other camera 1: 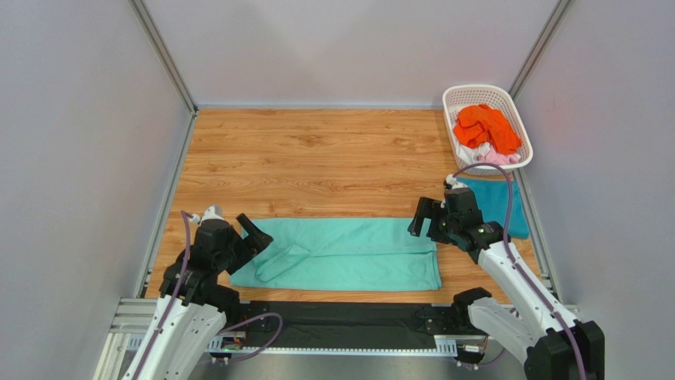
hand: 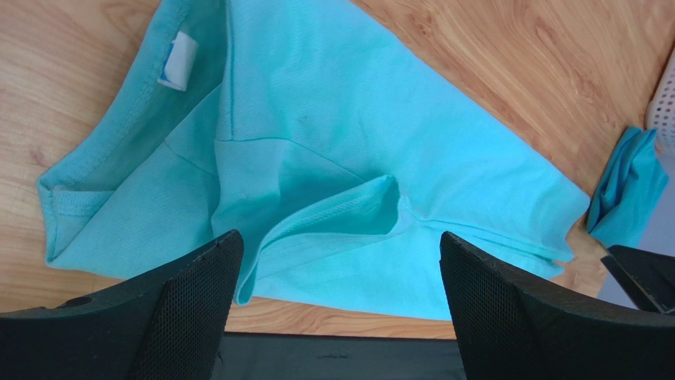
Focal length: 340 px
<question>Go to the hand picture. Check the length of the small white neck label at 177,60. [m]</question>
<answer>0.030</answer>
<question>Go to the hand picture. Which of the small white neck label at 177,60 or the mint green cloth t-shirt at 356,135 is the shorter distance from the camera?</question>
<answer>small white neck label</answer>
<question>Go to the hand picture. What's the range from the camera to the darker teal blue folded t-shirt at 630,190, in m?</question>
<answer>0.520</answer>
